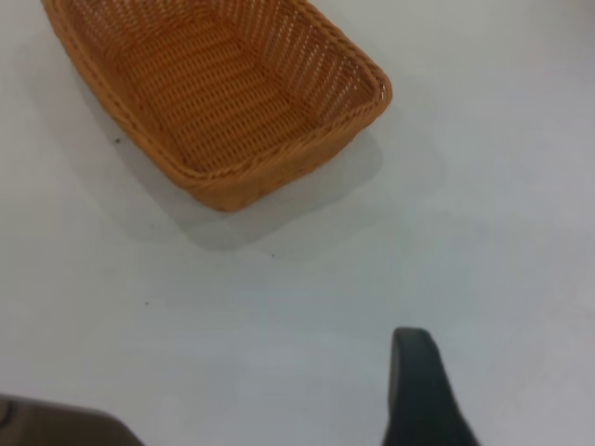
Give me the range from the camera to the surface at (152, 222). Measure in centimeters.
The camera is 48.9cm from the surface at (152, 222).
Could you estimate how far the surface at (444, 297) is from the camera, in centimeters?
46.3cm, roughly.
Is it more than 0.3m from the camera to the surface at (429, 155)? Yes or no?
Yes.
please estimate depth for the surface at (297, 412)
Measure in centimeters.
Approximately 41.3cm.
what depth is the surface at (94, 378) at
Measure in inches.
The surface at (94, 378) sits about 16.5in away.
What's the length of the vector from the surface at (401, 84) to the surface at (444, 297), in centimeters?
Close to 23.9cm.
